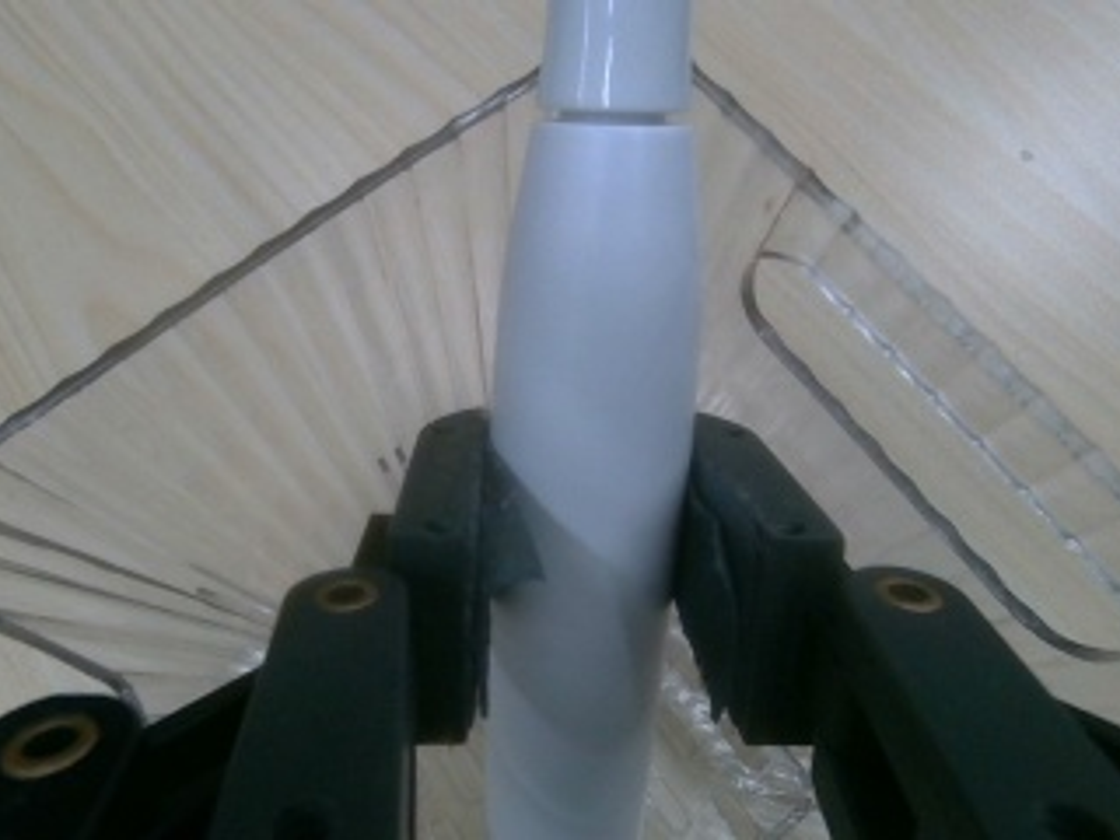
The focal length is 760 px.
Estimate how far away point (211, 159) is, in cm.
21.9
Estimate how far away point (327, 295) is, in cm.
20.3
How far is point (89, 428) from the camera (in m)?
0.19
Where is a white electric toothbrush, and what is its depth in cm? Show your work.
Pixel: (596, 341)
Endpoints: (491, 415), (691, 424)
Size in pixels = √((691 - 491)² + (424 - 415)²) = 200 px
Real size ≈ 2.3 cm
Distance from the camera = focal length · real size / size in pixels = 760 · 2.3 / 200 = 8.7 cm
